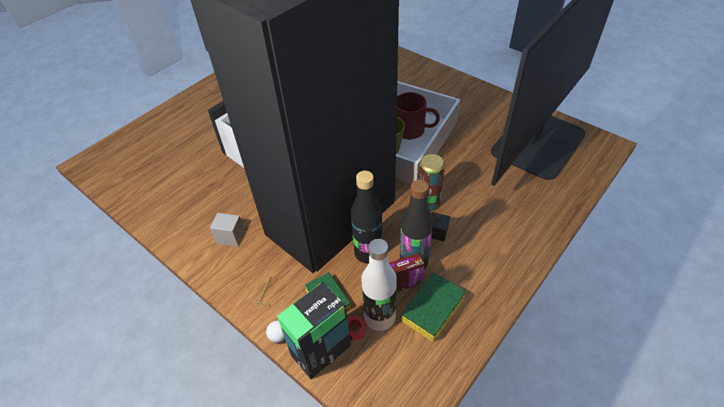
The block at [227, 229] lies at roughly 102.9 centimeters from the camera.
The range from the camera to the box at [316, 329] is 77.5 centimeters.
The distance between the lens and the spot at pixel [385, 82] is 85.9 centimeters.
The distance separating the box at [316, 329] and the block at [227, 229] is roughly 36.0 centimeters.
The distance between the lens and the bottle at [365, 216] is 92.0 centimeters.
